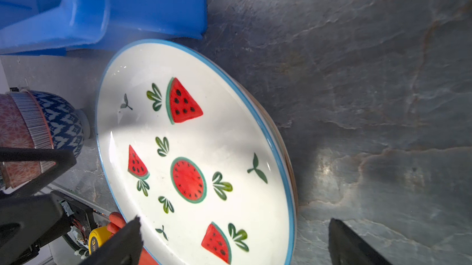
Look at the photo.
1. Operator question: how far should I jog the arm left/right and up/down to center on the blue bin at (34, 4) in cm? Leave out the unit. Positive means right and down.
[-30.8, -10.6]
2. What's the forward offset of the blue bin from the fingertips along the tool axis in cm? Leave out the unit.
28.3
3. In the direction the gripper is pointing, how far off is the cream plate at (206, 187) in cm? Leave out the unit.
5.5
